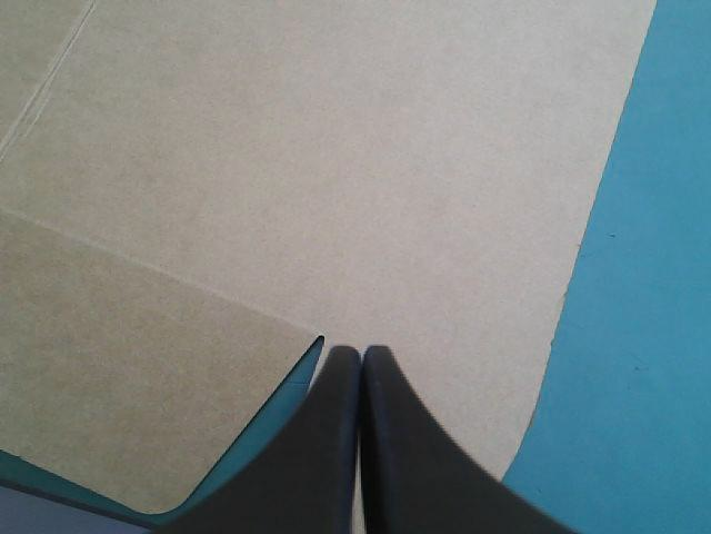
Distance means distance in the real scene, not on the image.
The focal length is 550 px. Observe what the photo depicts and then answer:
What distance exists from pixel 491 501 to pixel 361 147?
22.5cm

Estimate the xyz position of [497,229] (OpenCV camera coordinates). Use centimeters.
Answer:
(7.0, -0.6, 27.0)

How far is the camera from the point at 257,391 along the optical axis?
247 millimetres

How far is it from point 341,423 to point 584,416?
203mm

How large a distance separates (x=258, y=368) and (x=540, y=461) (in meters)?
0.13

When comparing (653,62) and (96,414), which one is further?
(653,62)

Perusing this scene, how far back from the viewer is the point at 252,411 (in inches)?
9.62

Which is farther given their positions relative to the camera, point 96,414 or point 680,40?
point 680,40

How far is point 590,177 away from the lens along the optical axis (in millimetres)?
279

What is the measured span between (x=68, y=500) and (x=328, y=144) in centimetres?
19.6

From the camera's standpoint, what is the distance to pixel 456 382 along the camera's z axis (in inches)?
9.92

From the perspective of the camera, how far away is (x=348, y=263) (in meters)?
0.26

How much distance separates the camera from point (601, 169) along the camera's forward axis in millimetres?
280

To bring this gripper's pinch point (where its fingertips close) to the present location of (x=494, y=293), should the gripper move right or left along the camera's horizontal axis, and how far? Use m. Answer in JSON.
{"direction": "right", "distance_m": 0.066}

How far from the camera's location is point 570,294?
26.5 centimetres

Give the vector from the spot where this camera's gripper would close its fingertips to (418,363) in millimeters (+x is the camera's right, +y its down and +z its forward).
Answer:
(28, 24, 131)

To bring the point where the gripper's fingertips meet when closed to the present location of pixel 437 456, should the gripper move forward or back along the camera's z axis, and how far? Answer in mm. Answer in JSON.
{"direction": "back", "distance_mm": 45}

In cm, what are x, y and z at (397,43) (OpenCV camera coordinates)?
(2.3, -10.4, 29.1)

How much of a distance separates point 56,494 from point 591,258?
0.861 feet

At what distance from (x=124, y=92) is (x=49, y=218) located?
7.2 centimetres

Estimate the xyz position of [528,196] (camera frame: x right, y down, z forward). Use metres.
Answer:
(0.087, -0.022, 0.275)

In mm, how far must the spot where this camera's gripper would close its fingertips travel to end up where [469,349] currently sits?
144

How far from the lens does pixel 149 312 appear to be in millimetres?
253

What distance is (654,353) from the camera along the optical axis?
26.0cm
